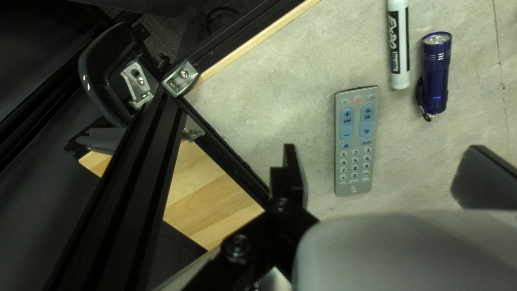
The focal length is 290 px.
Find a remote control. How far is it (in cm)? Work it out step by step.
Position in the image: (356, 141)
Edge pixels: (334, 141), (375, 141)
Apparent span = 375 - 334 = 41 px
Actual span ≈ 4.8 cm
Distance from the camera = focal length · actual span / apparent span = 290 · 4.8 / 41 = 34.0 cm
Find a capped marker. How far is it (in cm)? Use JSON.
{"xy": [399, 48], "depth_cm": 27.9}
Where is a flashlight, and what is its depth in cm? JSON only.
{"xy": [435, 73], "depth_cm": 29.4}
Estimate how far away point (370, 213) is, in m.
0.457
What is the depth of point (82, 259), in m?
0.133
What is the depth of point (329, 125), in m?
0.347
